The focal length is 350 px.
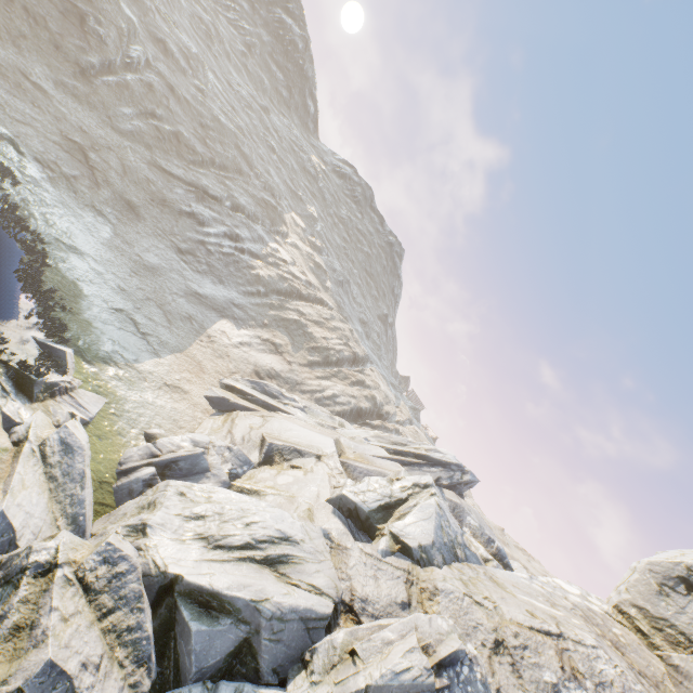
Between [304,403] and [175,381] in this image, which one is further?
[304,403]

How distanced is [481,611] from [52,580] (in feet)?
36.9

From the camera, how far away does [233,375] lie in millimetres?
23922

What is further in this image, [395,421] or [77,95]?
[395,421]

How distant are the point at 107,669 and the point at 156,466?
7.61m

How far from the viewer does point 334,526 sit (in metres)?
13.3

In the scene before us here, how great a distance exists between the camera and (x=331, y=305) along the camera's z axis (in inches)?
2002

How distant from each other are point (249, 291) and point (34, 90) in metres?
18.5

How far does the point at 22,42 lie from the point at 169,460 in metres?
28.5

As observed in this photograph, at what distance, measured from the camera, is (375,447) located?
21.9 metres

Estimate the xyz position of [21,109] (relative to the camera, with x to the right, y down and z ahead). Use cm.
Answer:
(-1816, -1321, 1934)

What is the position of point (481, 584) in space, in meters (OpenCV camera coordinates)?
(4.80, 8.47, 12.34)

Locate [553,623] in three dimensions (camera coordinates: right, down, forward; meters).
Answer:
(6.69, 8.93, 11.18)

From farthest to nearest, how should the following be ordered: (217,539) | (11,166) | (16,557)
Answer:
(11,166), (217,539), (16,557)

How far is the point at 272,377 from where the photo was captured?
91.5 ft

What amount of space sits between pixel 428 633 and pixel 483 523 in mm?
11311

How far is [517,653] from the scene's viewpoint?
32.2ft

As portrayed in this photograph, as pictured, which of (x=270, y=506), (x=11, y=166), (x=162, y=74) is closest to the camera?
(x=270, y=506)

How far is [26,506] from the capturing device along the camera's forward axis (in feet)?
26.0

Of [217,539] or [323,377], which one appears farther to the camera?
[323,377]

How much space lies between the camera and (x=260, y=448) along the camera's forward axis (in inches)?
673

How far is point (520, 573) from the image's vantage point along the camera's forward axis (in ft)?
48.0

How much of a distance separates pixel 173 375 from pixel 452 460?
17.4m
